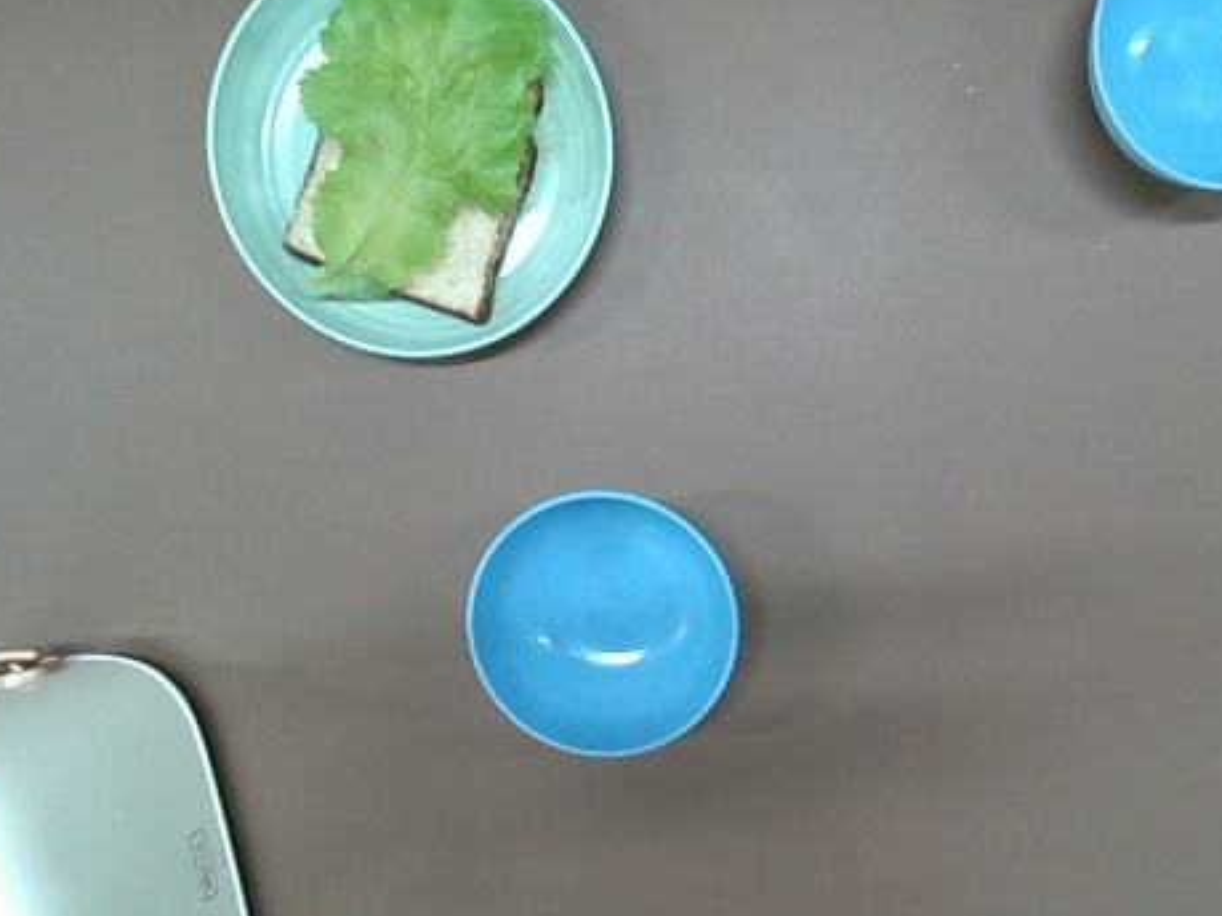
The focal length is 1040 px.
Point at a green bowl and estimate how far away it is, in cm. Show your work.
Pixel: (259, 126)
Edges: (208, 146), (611, 146)
Size in the image = 611 - 208 = 403 px
Physical size ≈ 19.8 cm
Depth = focal length · physical size / size in the image = 1040 · 19.8 / 403 = 51.1 cm
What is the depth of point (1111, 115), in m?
0.478
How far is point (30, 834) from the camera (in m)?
0.433
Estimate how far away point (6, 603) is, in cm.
56.6
